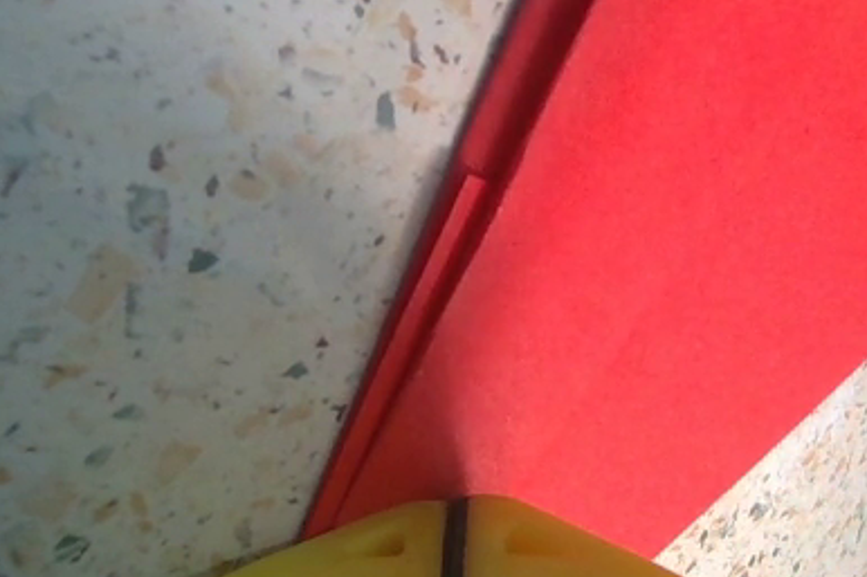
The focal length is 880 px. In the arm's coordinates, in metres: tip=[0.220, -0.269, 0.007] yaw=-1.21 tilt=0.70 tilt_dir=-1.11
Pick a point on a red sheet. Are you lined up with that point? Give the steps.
Red sheet: pixel (636, 292)
Spot straight below the gripper: (441, 534)
Gap right in the image ≈ 0.028 m
Gap up in the image ≈ 0.020 m
Image right, in the arm's axes = (cos(yaw), sin(yaw)) = (cos(-1.21), sin(-1.21)) = (0.353, -0.936)
Image up, in the arm's axes = (-sin(yaw), cos(yaw)) = (0.936, 0.353)
Move = gap right * image right + gap up * image up = 0.028 * (0.353, -0.936) + 0.020 * (0.936, 0.353) = (0.029, -0.019) m
Target = tip + move = (0.220, -0.269) + (0.029, -0.019) = (0.249, -0.288) m
Length of the move = sqrt(0.029^2 + (-0.019)^2) = 0.035 m
Lined up (within 0.02 m)? 0.035 >= 0.02, so no
